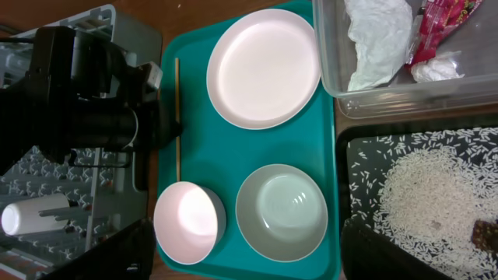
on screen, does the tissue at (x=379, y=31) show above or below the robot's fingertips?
Above.
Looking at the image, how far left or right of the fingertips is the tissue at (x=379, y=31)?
Right by 6.2 inches.
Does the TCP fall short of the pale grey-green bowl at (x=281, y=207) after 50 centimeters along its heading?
Nope.
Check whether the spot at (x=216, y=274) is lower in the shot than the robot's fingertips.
Yep.
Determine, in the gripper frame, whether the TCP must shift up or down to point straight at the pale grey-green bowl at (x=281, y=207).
Down.
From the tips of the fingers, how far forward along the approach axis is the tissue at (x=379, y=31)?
Approximately 10.1 inches.
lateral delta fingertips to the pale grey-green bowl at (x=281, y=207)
Right by 1.9 inches.
